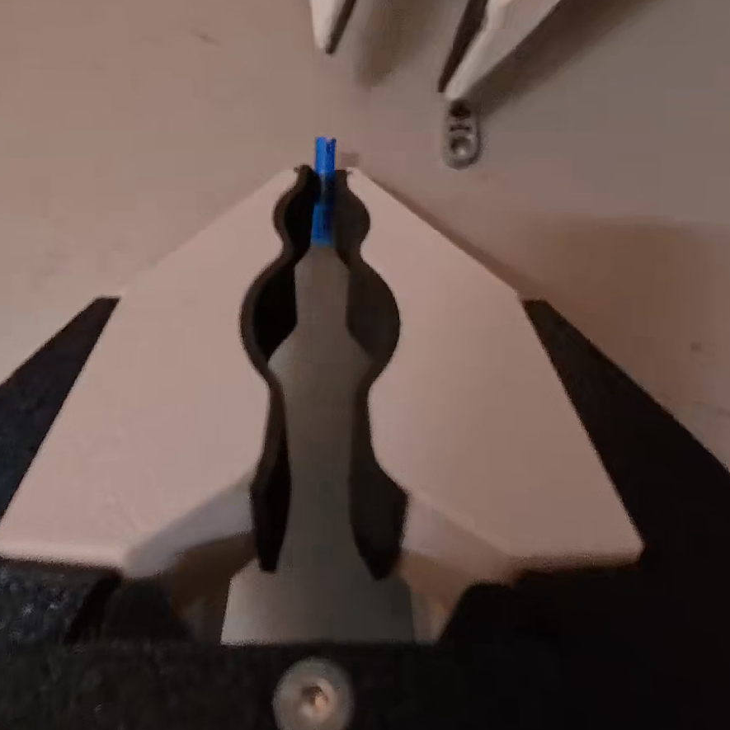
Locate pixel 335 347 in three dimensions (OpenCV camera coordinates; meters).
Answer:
(-0.008, -0.006, 0.161)

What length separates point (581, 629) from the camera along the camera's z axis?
2.57 inches

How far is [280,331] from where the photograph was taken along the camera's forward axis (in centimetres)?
10.8

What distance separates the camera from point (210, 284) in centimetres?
9.8

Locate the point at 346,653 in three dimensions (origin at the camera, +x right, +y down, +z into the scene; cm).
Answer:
(-0.2, 2.2, 5.9)

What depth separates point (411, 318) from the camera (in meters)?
0.094

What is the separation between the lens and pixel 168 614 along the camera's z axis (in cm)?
6.3

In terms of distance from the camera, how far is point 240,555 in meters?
0.076

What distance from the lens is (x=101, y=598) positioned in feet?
0.212

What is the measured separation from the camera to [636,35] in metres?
0.164

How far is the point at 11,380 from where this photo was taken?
8.2 cm
